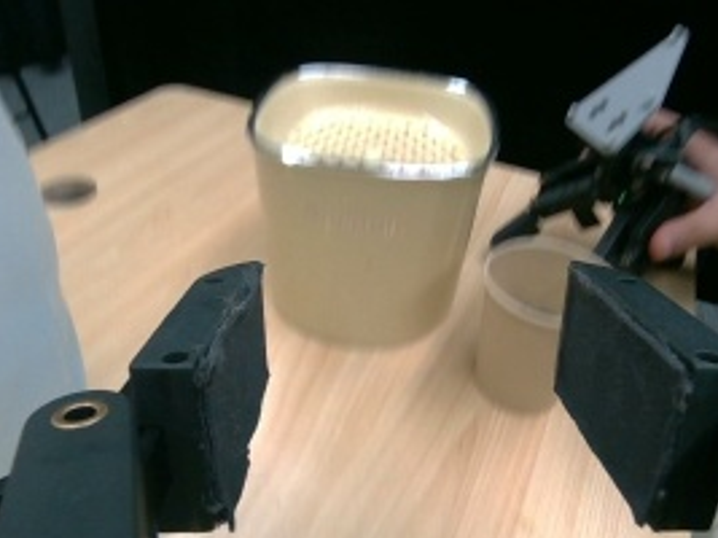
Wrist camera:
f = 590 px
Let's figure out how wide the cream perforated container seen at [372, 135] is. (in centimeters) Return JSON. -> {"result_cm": 12.1}
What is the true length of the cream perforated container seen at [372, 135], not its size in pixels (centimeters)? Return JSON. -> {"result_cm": 19.3}
